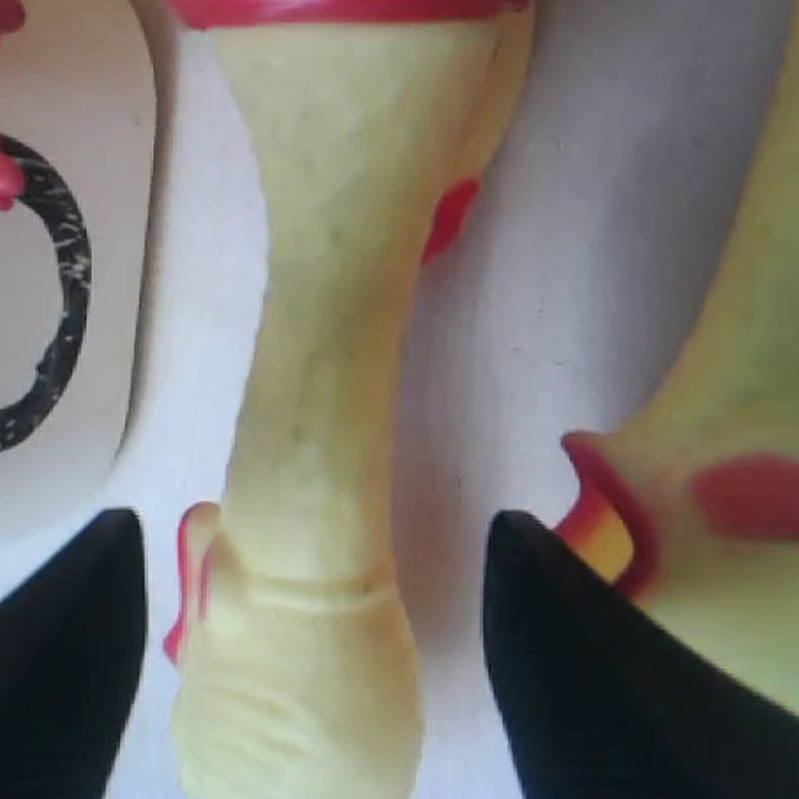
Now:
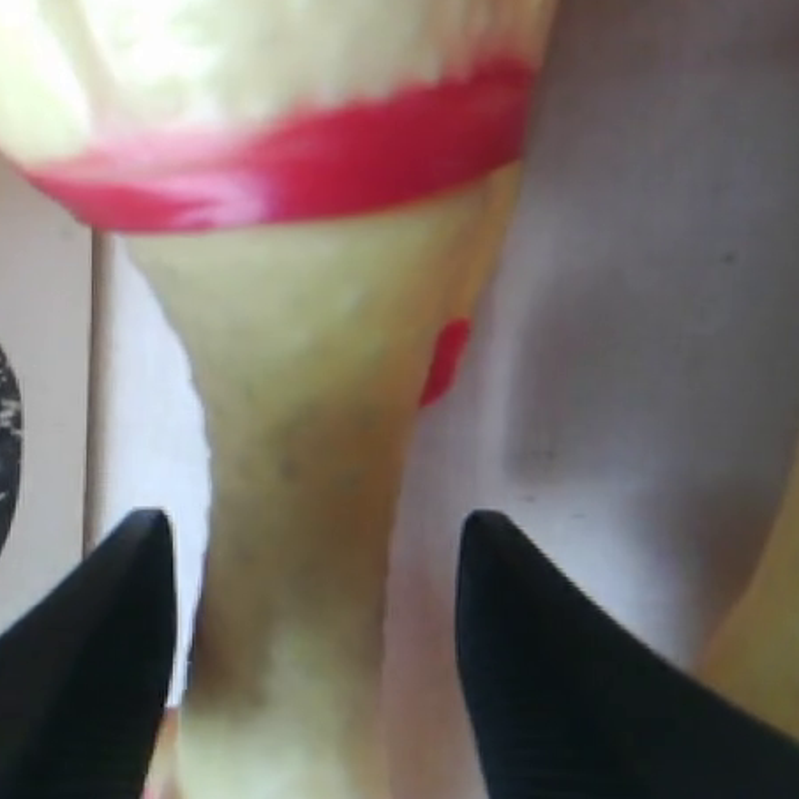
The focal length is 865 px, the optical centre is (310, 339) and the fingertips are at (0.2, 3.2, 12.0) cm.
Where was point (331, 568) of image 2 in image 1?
[362, 326]
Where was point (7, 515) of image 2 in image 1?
[73, 357]
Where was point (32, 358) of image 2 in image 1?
[101, 223]
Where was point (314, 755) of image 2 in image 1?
[337, 487]
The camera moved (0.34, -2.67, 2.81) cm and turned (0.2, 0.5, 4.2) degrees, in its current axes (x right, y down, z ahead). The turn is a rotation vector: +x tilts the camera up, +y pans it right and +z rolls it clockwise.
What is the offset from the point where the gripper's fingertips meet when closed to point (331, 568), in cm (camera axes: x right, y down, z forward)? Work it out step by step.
Same point in image 1: (362, 326)
Lens distortion: small
With the camera's turn undone = (362, 326) rotated by (-0.2, -0.5, -4.2) degrees = (353, 326)
Parallax in y = 326 - 568 = -242 px
Pixels from centre = 326 - 339 = -13 px
Depth = (focal length × move down - pixels from centre × move ahead) / parallax = (865 × (-2.67) - (-13) × 2.81) / (-242) = (-2309.55 - (-36.53)) / (-242) = -2273.02 / (-242) = 9.4 cm
Right of the camera = (x - centre x) × depth / focal length = (331 - 310) × 9.4 / 865 = 0.2 cm
Down from the camera = (y - centre y) × depth / focal length = (568 - 339) × 9.4 / 865 = 2.5 cm
From the fingertips = (right, down, depth) - fingertips = (0.2, 2.5, 9.4) - (0.2, 3.2, 12.0) = (0.0, -0.7, -2.6) cm
If I closed now, would that point be between the fingertips? maybe
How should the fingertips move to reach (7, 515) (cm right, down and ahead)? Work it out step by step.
Same point in image 1: (73, 357)
Lens distortion: small
With the camera's turn undone = (73, 357) rotated by (-0.2, -0.5, -4.2) degrees = (67, 378)
Parallax in y = 378 - 515 = -137 px
Pixels from centre = 378 - 339 = 39 px
Depth = (focal length × move down - pixels from centre × move ahead) / parallax = (865 × (-2.67) - 39 × 2.81) / (-137) = (-2309.55 - 109.59) / (-137) = -2419.14 / (-137) = 17.7 cm
Right of the camera = (x - centre x) × depth / focal length = (7 - 310) × 17.7 / 865 = -6.2 cm
Down from the camera = (y - centre y) × depth / focal length = (515 - 339) × 17.7 / 865 = 3.6 cm
From the fingertips = (right, down, depth) - fingertips = (-6.2, 3.6, 17.7) - (0.2, 3.2, 12.0) = (-6.4, 0.4, 5.7) cm
If I closed now, would that point be between the fingertips? no
